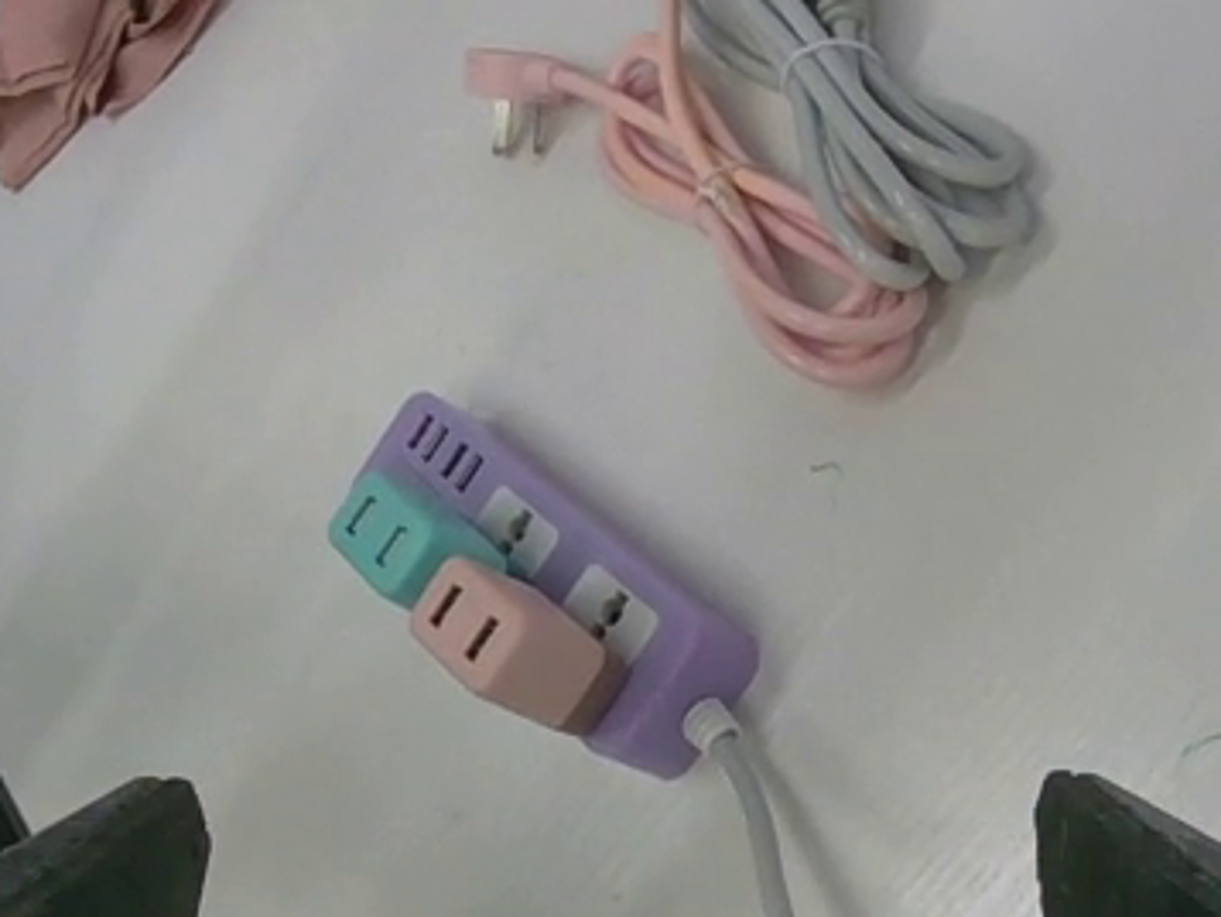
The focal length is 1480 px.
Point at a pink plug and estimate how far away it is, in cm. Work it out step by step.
Pixel: (497, 631)
Edges: (426, 595), (608, 704)
Size in the image = sqrt((608 - 426)^2 + (704 - 595)^2) = 212 px
Actual size: about 5.6 cm
Depth = focal length * actual size / size in the image = 1480 * 5.6 / 212 = 39.1 cm
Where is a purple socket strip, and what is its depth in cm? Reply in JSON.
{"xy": [689, 648], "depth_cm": 39.8}
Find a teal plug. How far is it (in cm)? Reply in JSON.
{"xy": [395, 535], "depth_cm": 41.1}
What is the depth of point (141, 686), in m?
0.592
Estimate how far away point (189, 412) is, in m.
0.626
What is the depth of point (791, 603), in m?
0.417
